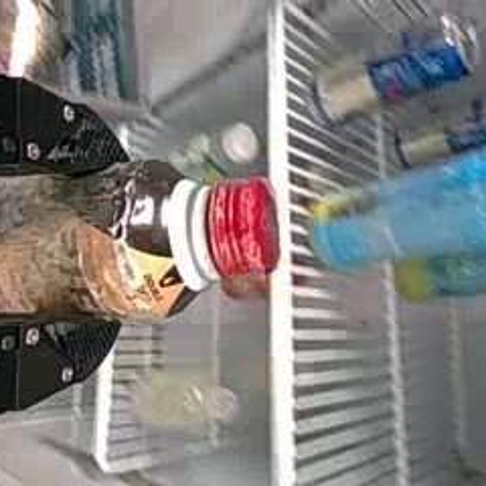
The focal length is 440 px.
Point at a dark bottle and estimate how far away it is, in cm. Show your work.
Position in the image: (29, 244)
Edge pixels: (100, 171), (117, 318)
Apparent span = sqrt((117 - 100)^2 + (318 - 171)^2) = 148 px
Physical span: about 5.3 cm
Distance from the camera = focal length * physical span / apparent span = 440 * 5.3 / 148 = 15.8 cm
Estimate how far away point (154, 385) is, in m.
0.50
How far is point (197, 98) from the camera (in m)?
0.56
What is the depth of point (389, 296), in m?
0.45
